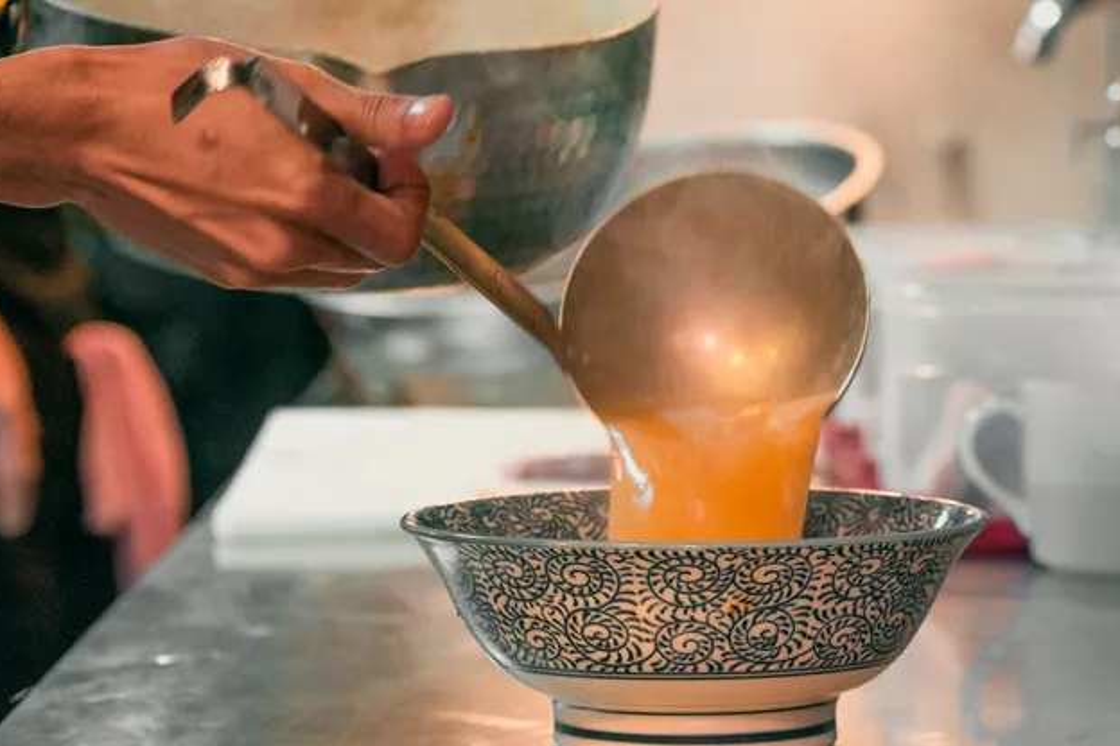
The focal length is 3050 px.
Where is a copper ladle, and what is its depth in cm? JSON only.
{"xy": [652, 278], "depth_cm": 112.2}
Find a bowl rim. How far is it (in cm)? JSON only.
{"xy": [700, 547], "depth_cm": 97.2}
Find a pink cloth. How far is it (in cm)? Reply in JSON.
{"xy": [128, 447], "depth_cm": 217.1}
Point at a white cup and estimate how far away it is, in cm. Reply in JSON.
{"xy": [1085, 465], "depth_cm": 135.2}
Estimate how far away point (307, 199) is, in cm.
97.5
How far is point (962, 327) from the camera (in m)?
1.48
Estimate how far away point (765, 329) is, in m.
1.12
